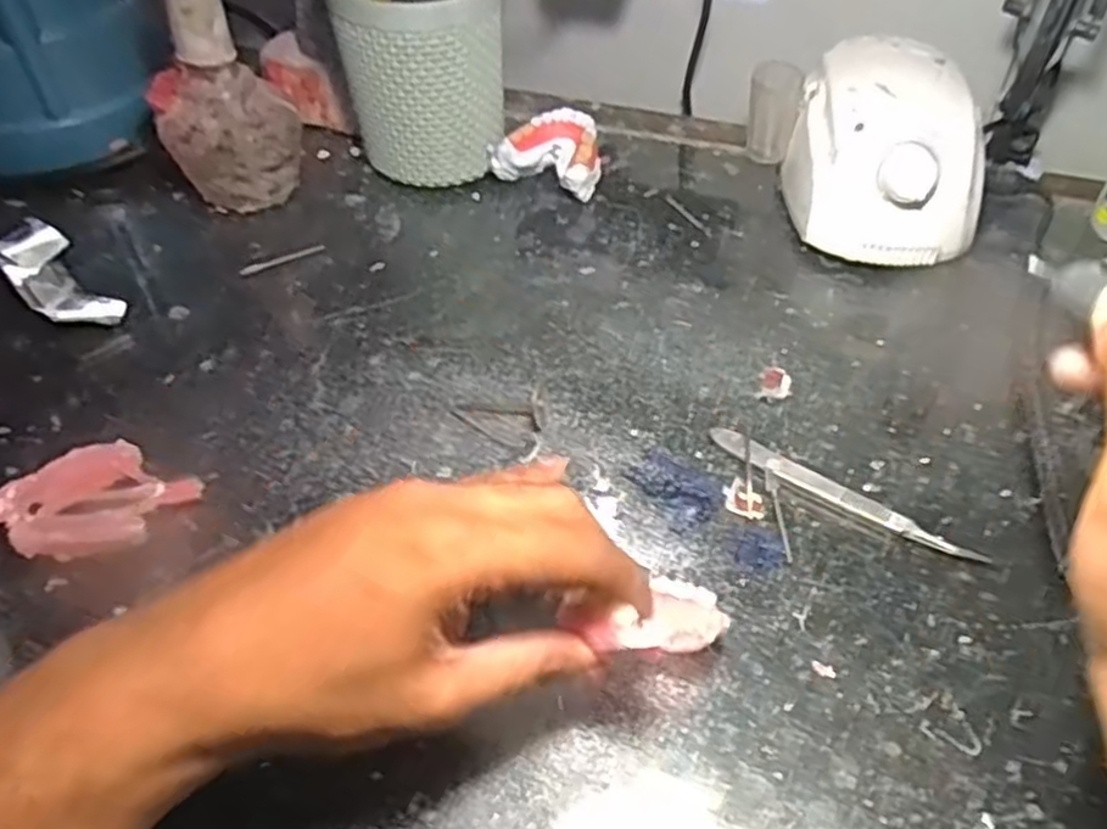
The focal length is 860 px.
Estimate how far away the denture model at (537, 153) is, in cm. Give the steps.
Endpoints: (490, 160), (601, 160)
Actual size ~ 7.0 cm
Size in the image = 601 - 490 = 111 px
Distance = focal length * actual size / size in the image = 860 * 7.0 / 111 = 54.2 cm
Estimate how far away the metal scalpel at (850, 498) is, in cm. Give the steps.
Endpoints: (711, 429), (989, 566)
Actual size ~ 14.2 cm
Size in the image = sqrt((989 - 711)**2 + (566 - 429)**2) = 310 px
Distance = focal length * actual size / size in the image = 860 * 14.2 / 310 = 39.4 cm
